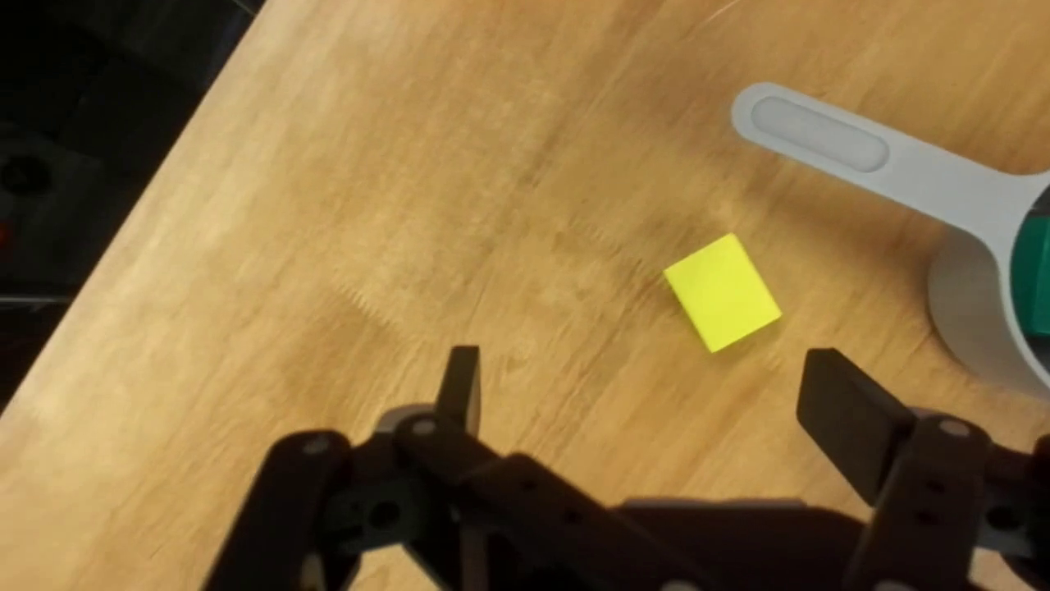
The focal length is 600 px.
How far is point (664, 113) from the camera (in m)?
0.24
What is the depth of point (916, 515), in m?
0.09
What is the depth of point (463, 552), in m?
0.10
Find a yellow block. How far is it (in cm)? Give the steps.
Position in the image: (722, 293)
Endpoints: (697, 250), (747, 336)
Apparent size = √((747 − 697)² + (336 − 250)²) = 99 px
Physical size ≈ 3.5 cm
Distance = focal length × physical size ÷ apparent size = 600 × 3.5 ÷ 99 = 21.2 cm
